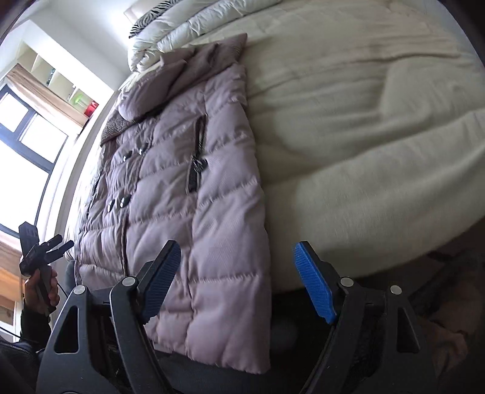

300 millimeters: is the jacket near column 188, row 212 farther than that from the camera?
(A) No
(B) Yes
A
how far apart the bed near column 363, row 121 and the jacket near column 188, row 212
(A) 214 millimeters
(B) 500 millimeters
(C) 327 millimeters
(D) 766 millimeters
A
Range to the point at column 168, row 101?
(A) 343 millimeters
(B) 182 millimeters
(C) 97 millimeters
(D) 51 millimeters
A
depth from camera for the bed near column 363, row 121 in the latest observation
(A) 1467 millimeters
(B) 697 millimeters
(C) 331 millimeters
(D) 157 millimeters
D
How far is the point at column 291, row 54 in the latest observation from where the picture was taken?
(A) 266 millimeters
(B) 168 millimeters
A
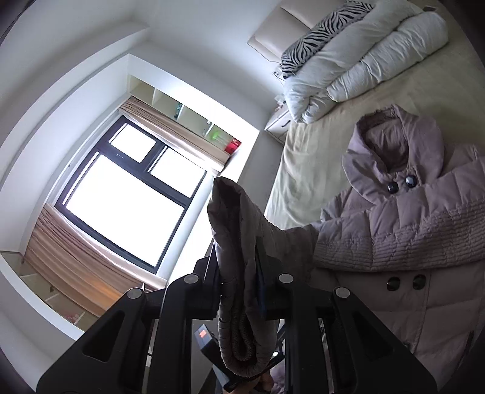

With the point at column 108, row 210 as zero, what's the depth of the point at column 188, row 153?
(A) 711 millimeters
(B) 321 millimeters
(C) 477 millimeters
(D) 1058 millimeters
C
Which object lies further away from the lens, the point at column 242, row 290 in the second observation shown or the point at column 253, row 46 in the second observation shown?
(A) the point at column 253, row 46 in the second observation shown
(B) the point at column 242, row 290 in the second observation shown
A
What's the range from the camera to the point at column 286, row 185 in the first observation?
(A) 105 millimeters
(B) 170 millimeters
B
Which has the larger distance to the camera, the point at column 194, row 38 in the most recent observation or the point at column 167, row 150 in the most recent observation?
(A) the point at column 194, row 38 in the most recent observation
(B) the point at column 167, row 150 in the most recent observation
B
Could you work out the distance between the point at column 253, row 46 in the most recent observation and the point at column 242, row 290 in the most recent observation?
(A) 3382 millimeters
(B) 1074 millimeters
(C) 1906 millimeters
C
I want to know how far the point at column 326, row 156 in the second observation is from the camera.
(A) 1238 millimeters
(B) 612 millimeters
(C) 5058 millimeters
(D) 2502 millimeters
B
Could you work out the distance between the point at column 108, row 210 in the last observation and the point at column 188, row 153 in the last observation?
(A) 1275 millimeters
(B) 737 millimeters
A
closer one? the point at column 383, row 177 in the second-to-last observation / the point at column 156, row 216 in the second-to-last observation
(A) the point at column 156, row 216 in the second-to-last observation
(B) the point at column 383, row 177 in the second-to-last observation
B
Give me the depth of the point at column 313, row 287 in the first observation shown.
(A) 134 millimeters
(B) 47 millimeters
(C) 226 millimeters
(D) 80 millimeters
D
